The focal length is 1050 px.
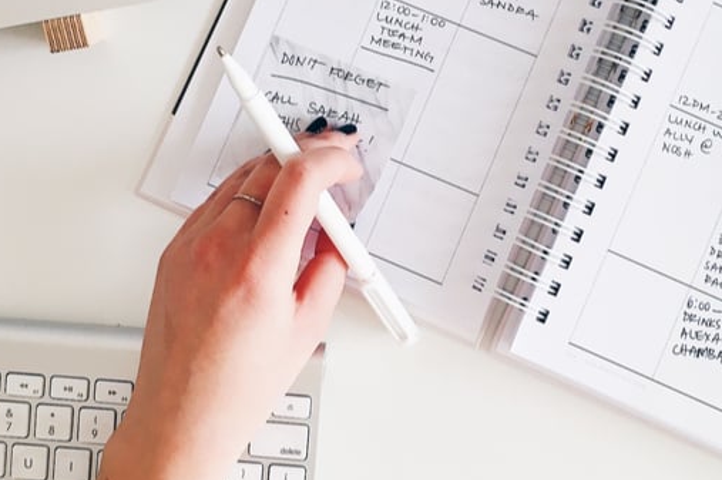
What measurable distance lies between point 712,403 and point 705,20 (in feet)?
0.75

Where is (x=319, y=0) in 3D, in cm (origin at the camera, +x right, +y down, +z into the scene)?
(-3, -15, 65)

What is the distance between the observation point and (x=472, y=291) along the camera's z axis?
0.63 m

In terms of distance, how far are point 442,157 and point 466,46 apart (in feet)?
0.23

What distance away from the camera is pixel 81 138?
66 cm

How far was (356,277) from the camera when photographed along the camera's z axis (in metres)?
0.60

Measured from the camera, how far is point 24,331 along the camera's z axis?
622mm

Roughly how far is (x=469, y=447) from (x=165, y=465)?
183 mm

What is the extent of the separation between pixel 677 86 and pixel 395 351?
23cm

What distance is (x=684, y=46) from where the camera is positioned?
0.63 meters

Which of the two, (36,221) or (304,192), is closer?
(304,192)

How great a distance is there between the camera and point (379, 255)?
0.63m

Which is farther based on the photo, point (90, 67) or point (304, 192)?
point (90, 67)

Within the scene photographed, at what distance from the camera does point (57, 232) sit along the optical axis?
2.12 ft

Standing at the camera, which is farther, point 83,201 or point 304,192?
point 83,201

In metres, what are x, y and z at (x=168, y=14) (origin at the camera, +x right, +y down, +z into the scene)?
(-0.12, -0.14, 0.67)

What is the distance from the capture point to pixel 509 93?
25.1 inches

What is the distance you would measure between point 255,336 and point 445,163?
6.5 inches

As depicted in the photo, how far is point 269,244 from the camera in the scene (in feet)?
1.80

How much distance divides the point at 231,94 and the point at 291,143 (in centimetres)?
10

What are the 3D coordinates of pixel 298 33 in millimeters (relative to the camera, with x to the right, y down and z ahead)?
(-39, -128, 653)
